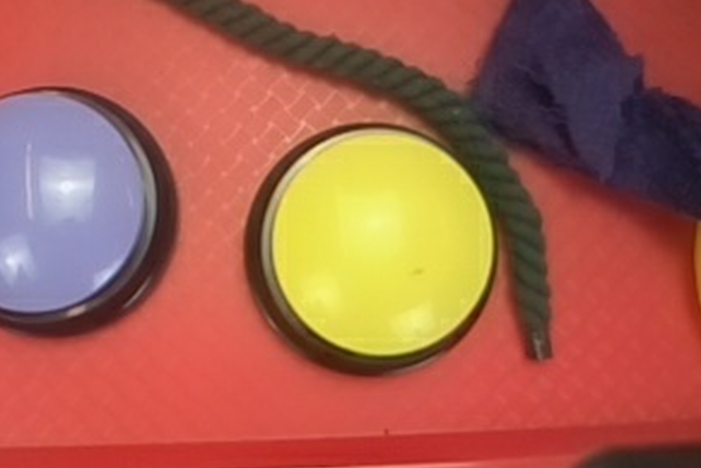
> Would the test x < width / 2 evaluate to true for the purple button located at (44, 203)?
Yes.
> Two claims: the purple button located at (44, 203) is to the left of the yellow button located at (379, 247), or the purple button located at (44, 203) is to the right of the yellow button located at (379, 247), from the camera's view. Which direction appears in the false claim: left or right?
Right.
